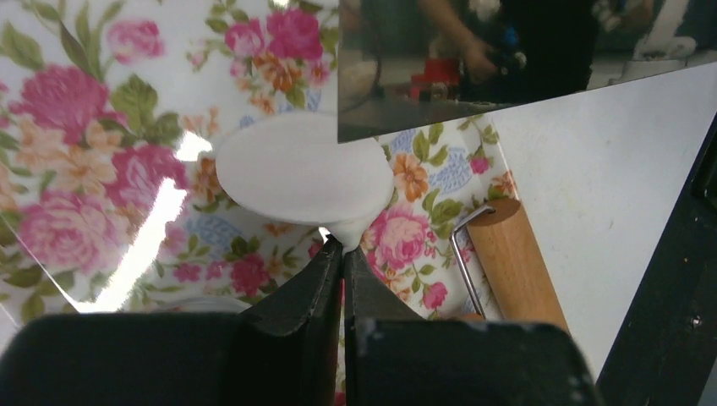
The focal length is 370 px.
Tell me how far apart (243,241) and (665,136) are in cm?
31.0

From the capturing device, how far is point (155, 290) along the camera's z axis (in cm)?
14.9

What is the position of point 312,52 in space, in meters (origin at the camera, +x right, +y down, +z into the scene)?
(-0.020, -0.070, 0.165)

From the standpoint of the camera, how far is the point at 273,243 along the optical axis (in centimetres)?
16.5

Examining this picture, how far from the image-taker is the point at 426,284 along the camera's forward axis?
0.197m

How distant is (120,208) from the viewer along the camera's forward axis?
0.142 m

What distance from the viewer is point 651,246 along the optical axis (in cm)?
27.6

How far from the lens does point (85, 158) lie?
0.448ft

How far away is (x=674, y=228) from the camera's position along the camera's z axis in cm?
28.5

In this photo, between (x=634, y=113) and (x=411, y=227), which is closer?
(x=411, y=227)

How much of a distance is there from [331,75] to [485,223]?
10.4 centimetres

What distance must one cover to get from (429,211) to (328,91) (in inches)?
3.15

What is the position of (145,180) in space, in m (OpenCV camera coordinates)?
(-0.084, -0.011, 0.145)

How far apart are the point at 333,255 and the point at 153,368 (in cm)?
9.5

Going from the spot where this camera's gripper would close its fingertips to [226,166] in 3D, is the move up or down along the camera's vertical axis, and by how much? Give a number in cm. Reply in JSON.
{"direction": "up", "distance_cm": 3.3}

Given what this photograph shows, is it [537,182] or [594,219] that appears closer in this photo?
[537,182]

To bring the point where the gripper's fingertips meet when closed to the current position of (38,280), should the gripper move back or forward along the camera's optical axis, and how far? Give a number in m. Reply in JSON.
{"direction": "back", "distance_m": 0.018}

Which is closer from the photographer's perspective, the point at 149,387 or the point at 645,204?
the point at 149,387

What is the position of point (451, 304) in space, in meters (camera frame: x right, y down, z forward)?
(0.053, 0.054, 0.204)

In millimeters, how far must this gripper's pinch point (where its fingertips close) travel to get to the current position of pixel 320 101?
69

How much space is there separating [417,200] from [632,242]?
0.190 meters

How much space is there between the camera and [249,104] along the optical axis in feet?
0.515

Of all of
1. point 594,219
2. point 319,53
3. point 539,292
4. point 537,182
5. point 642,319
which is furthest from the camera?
point 642,319

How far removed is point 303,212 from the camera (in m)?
0.137

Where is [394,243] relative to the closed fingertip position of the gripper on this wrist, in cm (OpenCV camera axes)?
(2.5, 0.1, 3.9)

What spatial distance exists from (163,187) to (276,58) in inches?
2.86

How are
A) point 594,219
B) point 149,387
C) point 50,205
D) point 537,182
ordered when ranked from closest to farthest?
point 149,387
point 50,205
point 537,182
point 594,219
